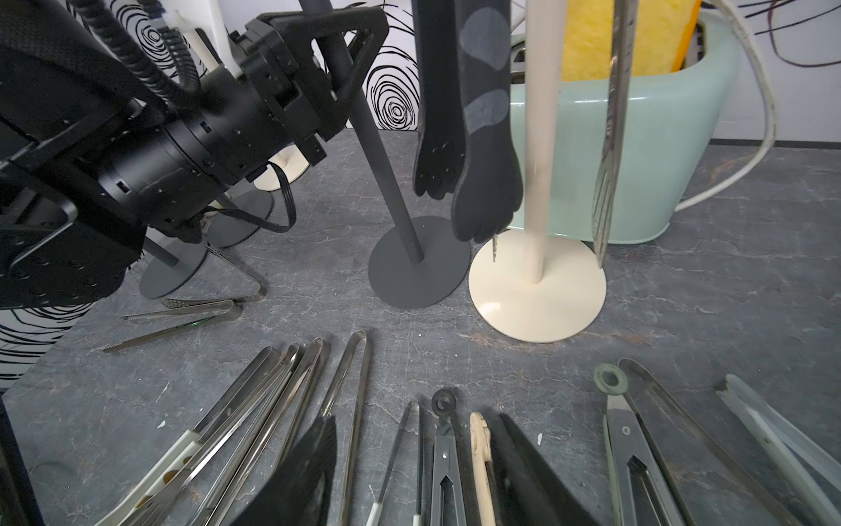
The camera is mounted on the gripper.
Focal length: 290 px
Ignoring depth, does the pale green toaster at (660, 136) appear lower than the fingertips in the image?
no
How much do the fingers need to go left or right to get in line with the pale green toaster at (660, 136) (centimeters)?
right: 19
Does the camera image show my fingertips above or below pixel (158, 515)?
above
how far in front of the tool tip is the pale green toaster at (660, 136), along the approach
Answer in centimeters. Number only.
18
